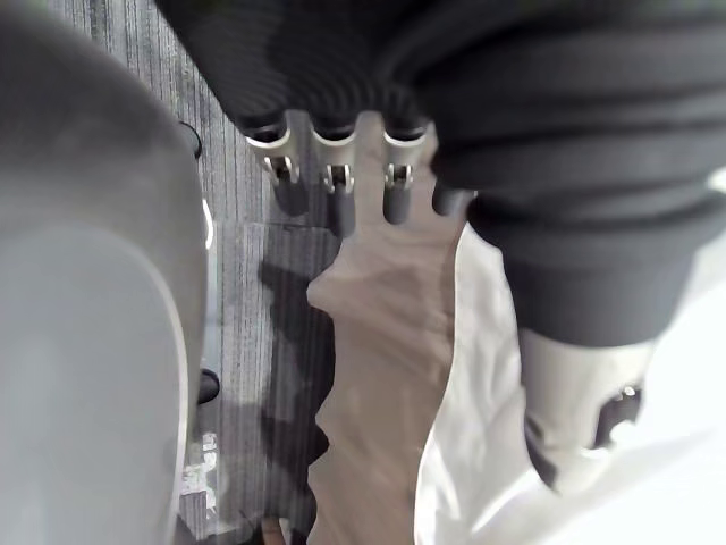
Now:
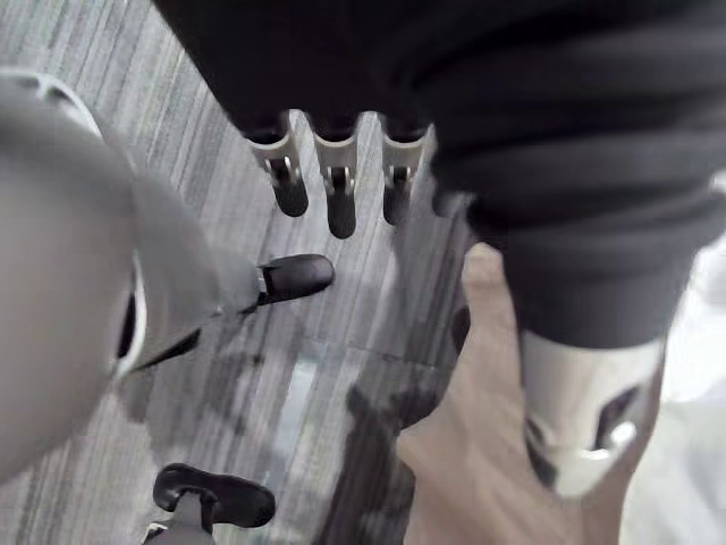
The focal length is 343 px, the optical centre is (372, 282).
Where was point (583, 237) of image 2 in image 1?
on the gripper
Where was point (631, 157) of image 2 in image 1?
on the gripper
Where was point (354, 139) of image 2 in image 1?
on the gripper
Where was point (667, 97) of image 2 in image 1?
on the gripper
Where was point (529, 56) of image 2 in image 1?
on the gripper
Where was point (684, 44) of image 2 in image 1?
on the gripper
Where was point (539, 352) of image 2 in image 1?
on the gripper
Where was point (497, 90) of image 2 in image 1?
on the gripper
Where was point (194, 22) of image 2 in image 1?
on the gripper
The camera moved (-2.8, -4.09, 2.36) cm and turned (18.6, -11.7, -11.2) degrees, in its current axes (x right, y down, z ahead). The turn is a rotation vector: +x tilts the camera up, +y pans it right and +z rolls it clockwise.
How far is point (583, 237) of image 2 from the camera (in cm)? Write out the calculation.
Match in image 1: it moves with the camera, so can't triangulate
Depth by eye ~ 5.2 cm
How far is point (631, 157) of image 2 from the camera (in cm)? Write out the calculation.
Match in image 1: it moves with the camera, so can't triangulate
Depth by eye ~ 4.4 cm
